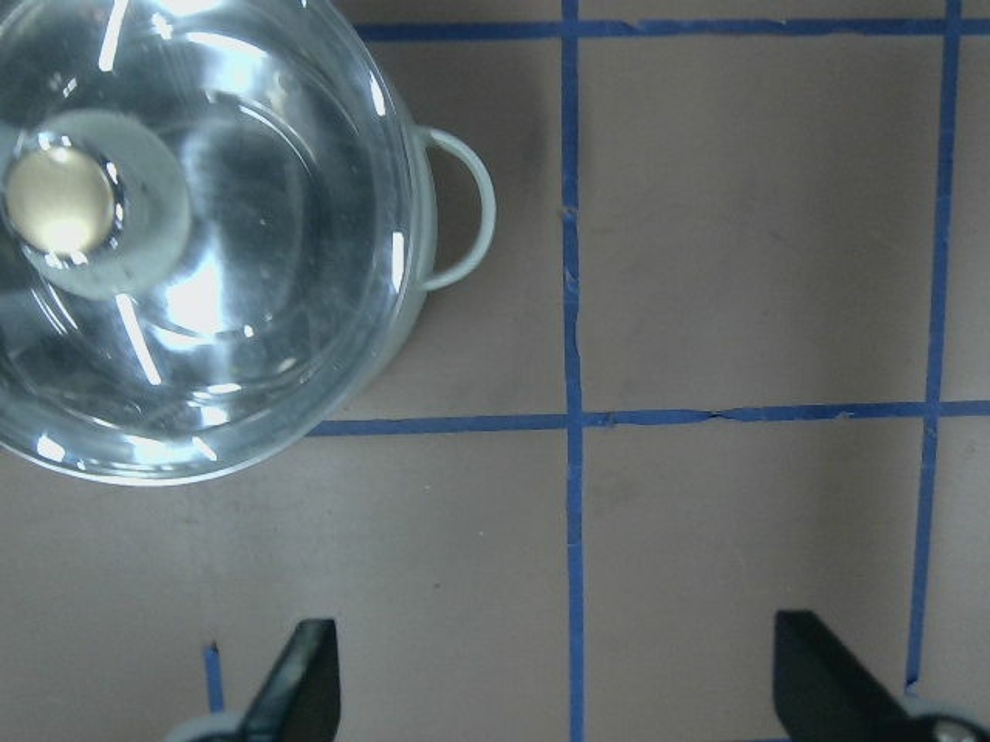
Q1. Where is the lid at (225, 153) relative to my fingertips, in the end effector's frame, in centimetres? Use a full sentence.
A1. The fingertips will meet the lid at (225, 153) after a gripper-frame move of 15.8 centimetres to the left, 15.3 centimetres up and 23.4 centimetres forward.

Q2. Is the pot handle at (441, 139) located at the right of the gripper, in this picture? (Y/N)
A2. N.

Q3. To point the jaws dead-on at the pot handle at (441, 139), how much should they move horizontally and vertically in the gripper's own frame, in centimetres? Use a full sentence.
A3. The sideways and vertical offset from the gripper's axis to the pot handle at (441, 139) is 3.8 centimetres to the left and 14.6 centimetres up.

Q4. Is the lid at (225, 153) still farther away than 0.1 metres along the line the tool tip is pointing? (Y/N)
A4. Y.

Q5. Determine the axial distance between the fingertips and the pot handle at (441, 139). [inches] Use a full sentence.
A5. In the gripper's forward direction, the gap from the tips to the pot handle at (441, 139) measures 6.7 inches.

